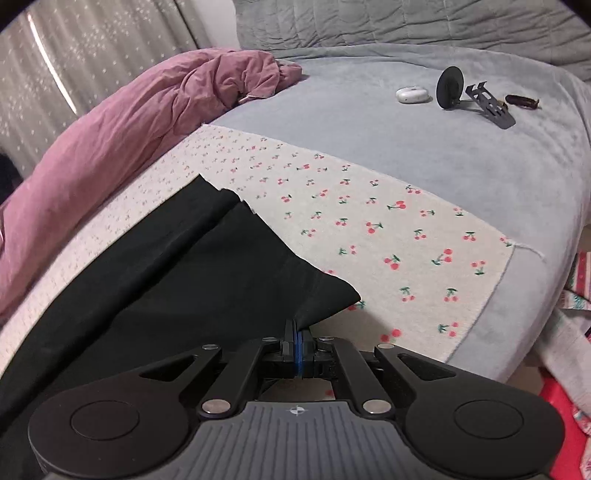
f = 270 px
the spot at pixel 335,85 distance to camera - 54.8 centimetres
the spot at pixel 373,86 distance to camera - 48.4 centimetres
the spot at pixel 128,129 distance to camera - 53.2 centimetres
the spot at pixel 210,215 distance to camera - 28.8 centimetres
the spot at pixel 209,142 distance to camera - 52.2 centimetres
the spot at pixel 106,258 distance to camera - 35.2 centimetres
